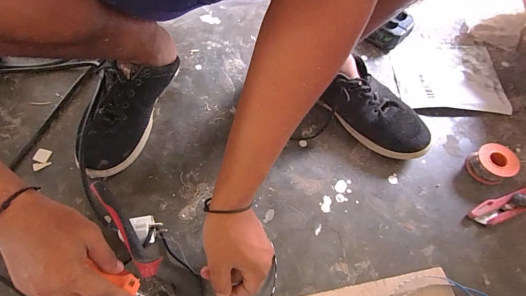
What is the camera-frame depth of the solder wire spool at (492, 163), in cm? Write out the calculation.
Edges: (465, 163), (520, 163)
True size across the view ≈ 8.6 cm
Size in the image = 520 − 465 = 55 px
Focal length ≈ 290 px
Depth = focal length × true size / size in the image = 290 × 8.6 / 55 = 45.3 cm
